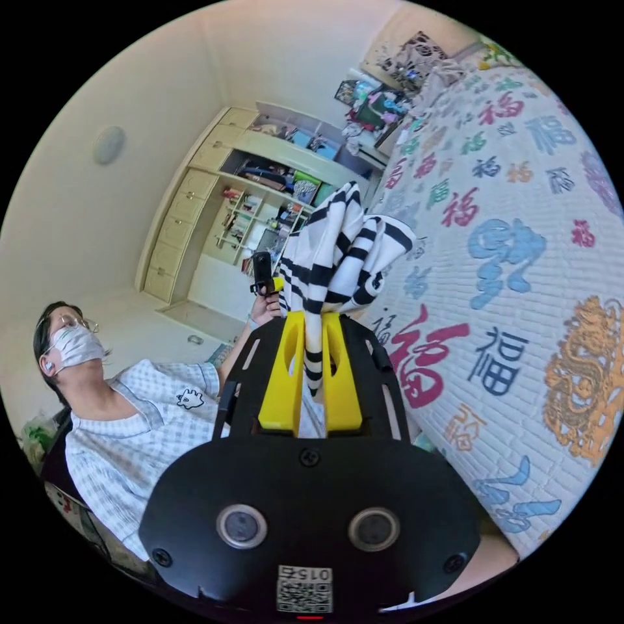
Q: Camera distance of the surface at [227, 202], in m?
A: It's 2.148 m away.
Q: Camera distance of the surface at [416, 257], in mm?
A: Estimated at 348 mm.
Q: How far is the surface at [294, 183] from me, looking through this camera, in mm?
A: I'd say 1898 mm.
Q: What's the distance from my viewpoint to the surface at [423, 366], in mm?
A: About 245 mm from the camera.
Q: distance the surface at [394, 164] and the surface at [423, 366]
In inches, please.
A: That's roughly 37.1 in.
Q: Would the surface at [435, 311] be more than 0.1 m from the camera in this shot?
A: yep
